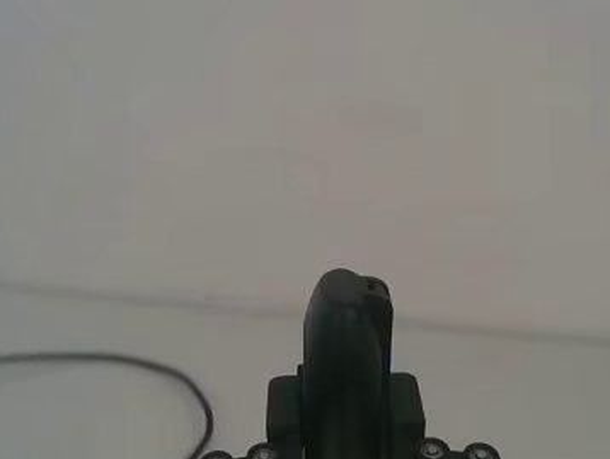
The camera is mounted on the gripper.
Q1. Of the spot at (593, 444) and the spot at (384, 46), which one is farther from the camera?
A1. The spot at (384, 46).

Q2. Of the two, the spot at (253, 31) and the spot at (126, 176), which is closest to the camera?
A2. The spot at (253, 31).

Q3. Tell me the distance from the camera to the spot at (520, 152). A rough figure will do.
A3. 0.46m.

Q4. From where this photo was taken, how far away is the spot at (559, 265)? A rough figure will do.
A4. 0.48m.

